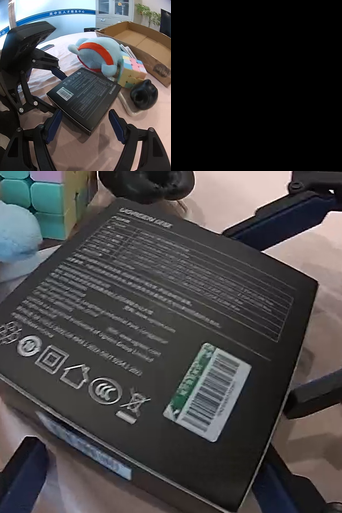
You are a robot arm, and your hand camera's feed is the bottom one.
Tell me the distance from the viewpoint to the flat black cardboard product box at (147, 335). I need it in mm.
104 millimeters.
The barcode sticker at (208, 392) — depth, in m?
0.095 meters.
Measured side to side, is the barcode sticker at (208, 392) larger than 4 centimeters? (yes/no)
No.
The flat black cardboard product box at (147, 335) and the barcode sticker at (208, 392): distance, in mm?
26 millimeters.
